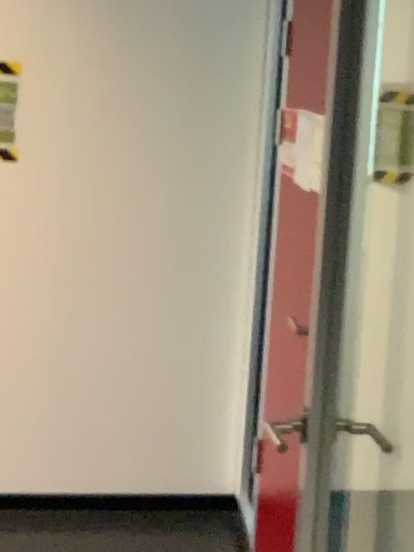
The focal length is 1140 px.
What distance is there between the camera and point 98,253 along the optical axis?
14.5 ft

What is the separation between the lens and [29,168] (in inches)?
172

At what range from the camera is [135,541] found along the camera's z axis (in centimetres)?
430

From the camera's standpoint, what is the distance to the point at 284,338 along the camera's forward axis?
393 centimetres

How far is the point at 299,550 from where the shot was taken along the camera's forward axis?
2.40 m

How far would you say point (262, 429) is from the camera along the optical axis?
12.9 feet

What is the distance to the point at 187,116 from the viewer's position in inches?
172

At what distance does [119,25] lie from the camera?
14.1 ft
